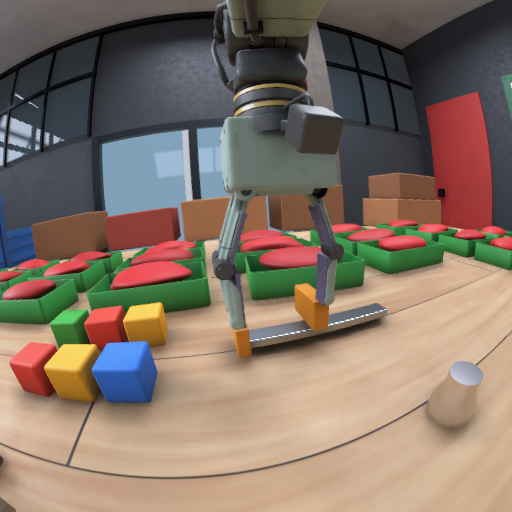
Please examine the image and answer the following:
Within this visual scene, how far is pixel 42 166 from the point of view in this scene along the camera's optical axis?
5.465 feet

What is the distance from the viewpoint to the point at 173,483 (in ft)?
0.320

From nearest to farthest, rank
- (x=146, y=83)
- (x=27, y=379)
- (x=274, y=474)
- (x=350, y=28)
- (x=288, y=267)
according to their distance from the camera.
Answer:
(x=274, y=474) < (x=27, y=379) < (x=288, y=267) < (x=146, y=83) < (x=350, y=28)

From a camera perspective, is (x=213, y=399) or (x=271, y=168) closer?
(x=271, y=168)

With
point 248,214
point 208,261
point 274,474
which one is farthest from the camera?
point 248,214

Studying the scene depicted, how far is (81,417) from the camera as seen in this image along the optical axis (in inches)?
5.46

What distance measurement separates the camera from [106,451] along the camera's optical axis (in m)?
0.112

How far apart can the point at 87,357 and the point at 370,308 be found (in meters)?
0.331

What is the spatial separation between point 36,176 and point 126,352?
2805mm

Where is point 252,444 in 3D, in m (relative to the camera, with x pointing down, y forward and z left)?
(0.134, 0.134, 0.002)

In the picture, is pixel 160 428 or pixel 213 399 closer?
pixel 160 428

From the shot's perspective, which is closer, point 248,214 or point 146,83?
point 248,214

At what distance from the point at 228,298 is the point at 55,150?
2753mm

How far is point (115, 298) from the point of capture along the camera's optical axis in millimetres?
332

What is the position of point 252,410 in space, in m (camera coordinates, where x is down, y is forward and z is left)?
(0.126, 0.168, 0.003)

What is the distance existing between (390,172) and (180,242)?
8.955 feet

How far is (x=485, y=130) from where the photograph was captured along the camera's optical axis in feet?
4.626

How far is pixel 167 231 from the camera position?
1.115 meters

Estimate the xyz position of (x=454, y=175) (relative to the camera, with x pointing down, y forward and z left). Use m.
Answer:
(-0.940, 2.007, -2.317)

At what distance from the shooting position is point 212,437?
0.140 metres

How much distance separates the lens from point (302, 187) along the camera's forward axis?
169 millimetres

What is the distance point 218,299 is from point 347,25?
11.352 ft

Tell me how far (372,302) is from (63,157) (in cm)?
273.9
